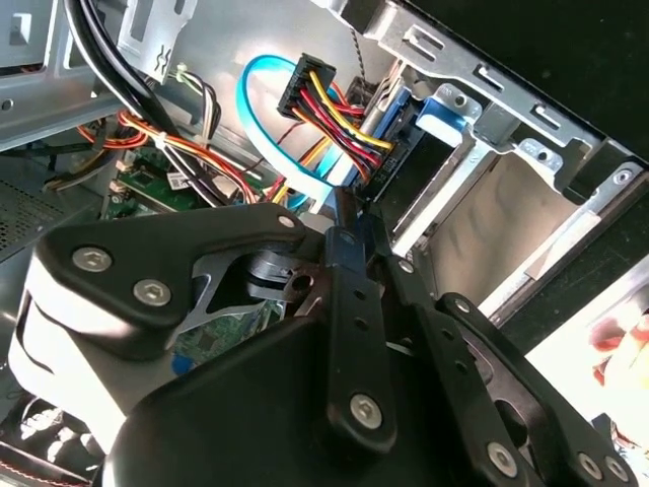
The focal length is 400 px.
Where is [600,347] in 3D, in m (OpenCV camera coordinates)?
(0.243, 0.093, 0.347)

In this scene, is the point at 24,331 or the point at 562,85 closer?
the point at 24,331

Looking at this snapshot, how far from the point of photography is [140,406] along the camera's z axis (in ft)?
0.197

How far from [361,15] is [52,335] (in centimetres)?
11.4

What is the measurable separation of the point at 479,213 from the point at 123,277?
24.1 centimetres

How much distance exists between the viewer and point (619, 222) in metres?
0.132

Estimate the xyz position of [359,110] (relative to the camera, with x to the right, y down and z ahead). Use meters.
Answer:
(0.018, -0.065, 0.200)

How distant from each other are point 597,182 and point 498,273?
8.5cm

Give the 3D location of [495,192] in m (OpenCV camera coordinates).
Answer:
(0.111, -0.032, 0.258)

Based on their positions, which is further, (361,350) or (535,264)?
(535,264)

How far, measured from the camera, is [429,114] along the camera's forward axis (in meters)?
0.135

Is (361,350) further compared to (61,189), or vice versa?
(61,189)

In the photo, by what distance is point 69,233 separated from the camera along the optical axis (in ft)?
0.254

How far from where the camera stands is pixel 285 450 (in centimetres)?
6.1

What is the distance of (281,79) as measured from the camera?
0.292m

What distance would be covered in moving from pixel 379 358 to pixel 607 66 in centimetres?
10.5

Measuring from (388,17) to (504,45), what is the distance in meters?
0.034

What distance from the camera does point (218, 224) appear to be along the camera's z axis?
0.101 metres

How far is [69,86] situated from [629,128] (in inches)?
10.15

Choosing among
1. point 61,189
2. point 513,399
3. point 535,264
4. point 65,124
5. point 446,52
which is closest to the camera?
point 513,399

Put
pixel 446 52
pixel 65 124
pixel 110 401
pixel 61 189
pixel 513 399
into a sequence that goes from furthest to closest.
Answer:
pixel 61 189 > pixel 65 124 > pixel 446 52 > pixel 513 399 > pixel 110 401

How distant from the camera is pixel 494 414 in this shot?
77 millimetres

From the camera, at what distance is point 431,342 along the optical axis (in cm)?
9.0
